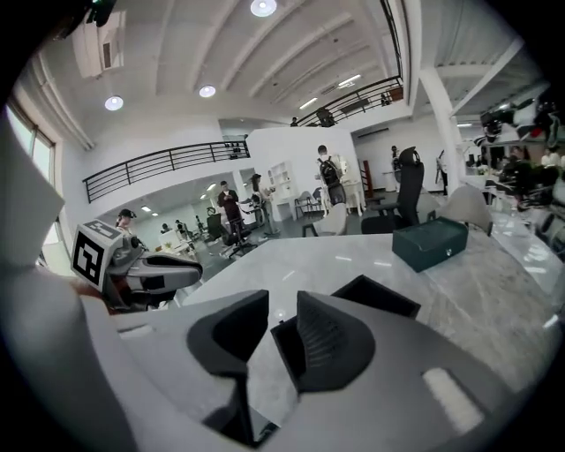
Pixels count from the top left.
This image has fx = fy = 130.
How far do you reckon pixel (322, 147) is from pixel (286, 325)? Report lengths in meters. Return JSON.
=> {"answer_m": 2.840}
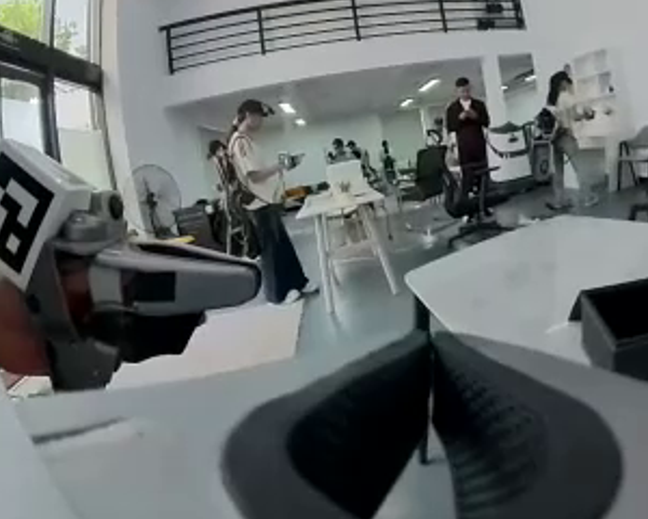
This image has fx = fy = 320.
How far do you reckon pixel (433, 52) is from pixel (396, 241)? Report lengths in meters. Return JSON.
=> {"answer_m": 3.055}
